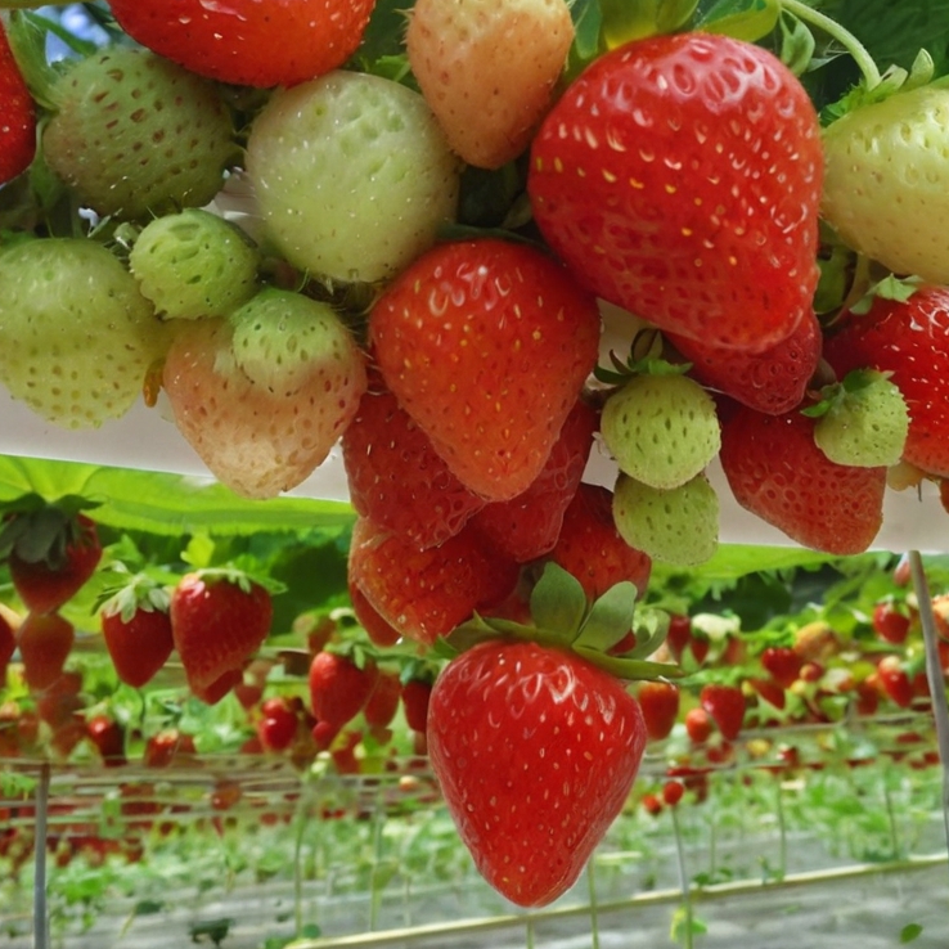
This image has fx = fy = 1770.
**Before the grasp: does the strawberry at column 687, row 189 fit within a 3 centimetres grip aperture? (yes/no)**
No.

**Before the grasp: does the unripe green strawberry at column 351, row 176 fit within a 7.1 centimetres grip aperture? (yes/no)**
Yes.

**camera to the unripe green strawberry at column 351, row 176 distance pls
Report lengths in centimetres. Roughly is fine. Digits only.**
25

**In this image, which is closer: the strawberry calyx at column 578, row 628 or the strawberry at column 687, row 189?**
strawberry

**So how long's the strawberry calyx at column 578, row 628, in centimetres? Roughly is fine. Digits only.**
4

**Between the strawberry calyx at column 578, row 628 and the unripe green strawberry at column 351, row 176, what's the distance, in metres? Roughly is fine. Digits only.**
0.10

